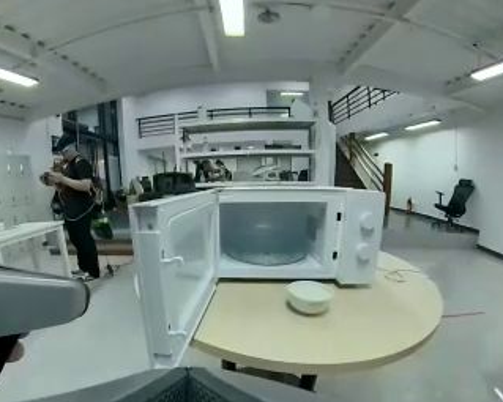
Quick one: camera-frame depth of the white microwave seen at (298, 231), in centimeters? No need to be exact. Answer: 89
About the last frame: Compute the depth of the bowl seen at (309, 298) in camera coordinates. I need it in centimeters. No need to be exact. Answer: 47
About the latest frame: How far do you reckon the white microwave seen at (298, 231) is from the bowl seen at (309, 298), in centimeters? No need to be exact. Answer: 44
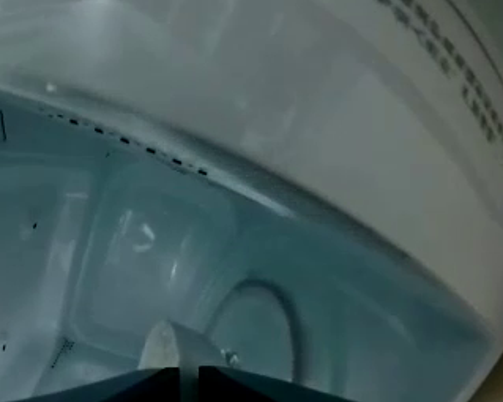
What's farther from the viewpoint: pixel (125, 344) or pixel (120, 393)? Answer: pixel (125, 344)
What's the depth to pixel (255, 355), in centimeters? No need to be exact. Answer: 16
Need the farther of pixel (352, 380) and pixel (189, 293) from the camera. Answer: pixel (189, 293)
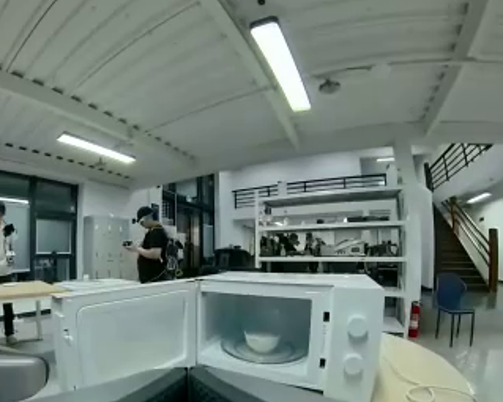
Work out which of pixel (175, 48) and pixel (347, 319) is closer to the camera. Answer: pixel (347, 319)
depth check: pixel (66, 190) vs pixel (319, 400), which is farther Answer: pixel (66, 190)
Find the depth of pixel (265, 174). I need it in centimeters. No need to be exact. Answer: 565
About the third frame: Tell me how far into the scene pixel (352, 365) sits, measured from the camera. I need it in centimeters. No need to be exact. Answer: 39
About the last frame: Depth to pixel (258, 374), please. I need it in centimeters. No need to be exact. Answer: 49
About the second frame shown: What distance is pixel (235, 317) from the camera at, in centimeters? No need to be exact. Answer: 21
